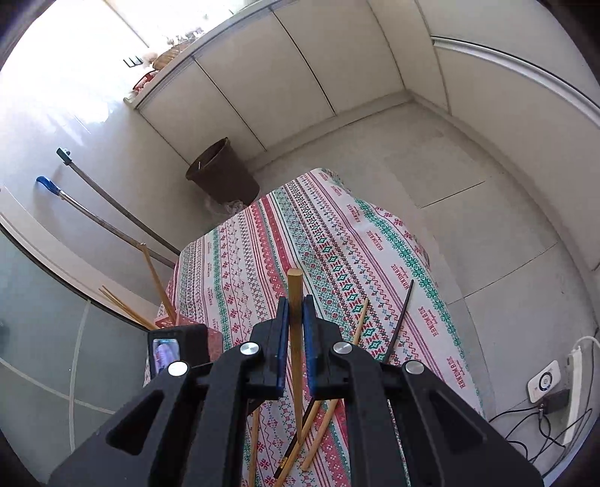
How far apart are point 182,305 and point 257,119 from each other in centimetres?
92.0

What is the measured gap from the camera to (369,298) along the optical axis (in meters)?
0.28

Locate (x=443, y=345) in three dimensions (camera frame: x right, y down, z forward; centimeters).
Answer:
(16.2, 10.8, 20.0)

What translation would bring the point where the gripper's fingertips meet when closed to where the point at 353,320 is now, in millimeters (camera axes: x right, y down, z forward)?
(72, 56, 147)

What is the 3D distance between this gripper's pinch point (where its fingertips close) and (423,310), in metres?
0.19

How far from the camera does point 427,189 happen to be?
631mm

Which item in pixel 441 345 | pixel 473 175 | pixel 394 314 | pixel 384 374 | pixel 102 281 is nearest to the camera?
pixel 384 374

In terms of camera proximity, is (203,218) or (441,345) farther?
(203,218)

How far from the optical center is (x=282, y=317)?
0.325ft

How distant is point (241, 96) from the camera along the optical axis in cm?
88.6

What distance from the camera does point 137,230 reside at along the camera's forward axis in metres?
0.67

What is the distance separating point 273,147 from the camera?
3.702ft

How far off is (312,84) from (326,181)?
743 millimetres

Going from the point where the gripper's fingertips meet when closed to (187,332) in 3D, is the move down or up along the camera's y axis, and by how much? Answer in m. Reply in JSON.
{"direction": "down", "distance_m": 0.039}

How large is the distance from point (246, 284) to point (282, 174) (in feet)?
2.66

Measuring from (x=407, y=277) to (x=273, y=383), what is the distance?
0.839 ft

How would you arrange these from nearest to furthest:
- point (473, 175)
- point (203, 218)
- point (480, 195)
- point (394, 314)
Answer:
point (394, 314), point (480, 195), point (473, 175), point (203, 218)

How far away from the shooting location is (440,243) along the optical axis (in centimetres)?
52.5

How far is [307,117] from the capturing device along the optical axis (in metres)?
1.01

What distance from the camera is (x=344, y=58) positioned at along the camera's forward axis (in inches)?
30.13

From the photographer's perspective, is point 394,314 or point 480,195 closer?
point 394,314

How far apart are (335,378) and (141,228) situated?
0.80 m

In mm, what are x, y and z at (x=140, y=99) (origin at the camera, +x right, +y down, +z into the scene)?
(-772, -738, 773)

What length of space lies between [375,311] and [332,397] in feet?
0.74

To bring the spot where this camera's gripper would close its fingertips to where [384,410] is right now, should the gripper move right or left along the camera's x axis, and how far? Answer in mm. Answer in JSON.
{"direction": "right", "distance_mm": 22}

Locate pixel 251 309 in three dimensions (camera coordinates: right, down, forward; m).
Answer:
(-0.074, 0.103, 0.368)

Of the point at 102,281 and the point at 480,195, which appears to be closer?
the point at 102,281
